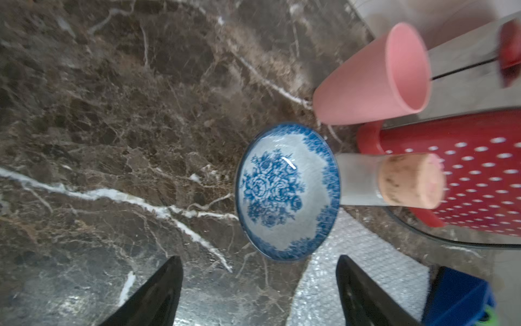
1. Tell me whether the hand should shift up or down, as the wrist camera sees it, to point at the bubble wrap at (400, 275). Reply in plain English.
The gripper, to aim squarely at the bubble wrap at (400, 275), must move in the image down.
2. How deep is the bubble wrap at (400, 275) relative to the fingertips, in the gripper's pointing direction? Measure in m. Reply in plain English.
Along the gripper's pointing direction, the bubble wrap at (400, 275) lies ahead of the fingertips by 0.143 m.
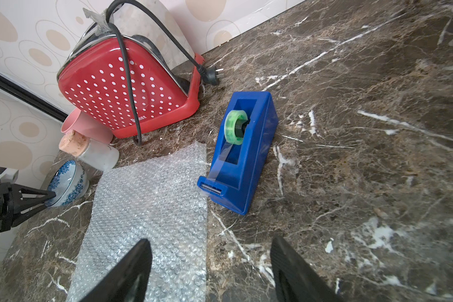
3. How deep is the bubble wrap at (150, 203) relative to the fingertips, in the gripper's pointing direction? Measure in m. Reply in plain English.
Along the gripper's pointing direction, the bubble wrap at (150, 203) lies ahead of the fingertips by 0.187 m.
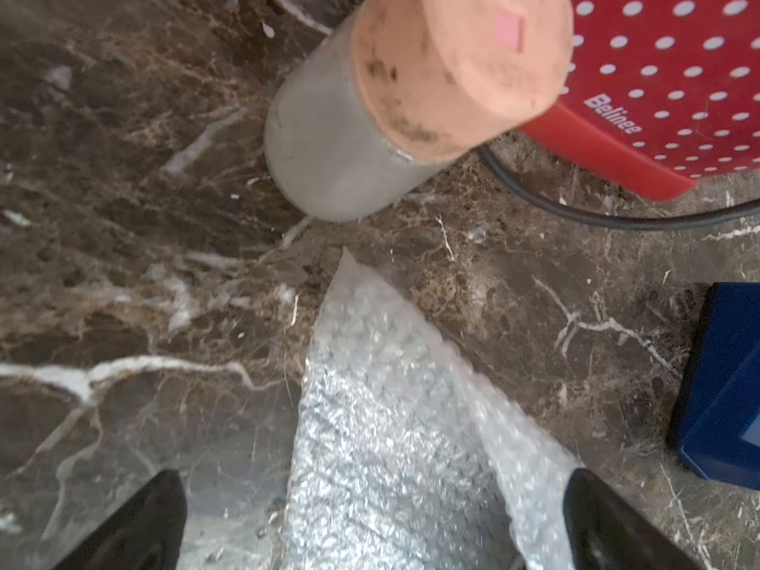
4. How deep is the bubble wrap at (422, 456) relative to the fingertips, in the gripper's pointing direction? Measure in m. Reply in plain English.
Along the gripper's pointing direction, the bubble wrap at (422, 456) lies ahead of the fingertips by 0.082 m.
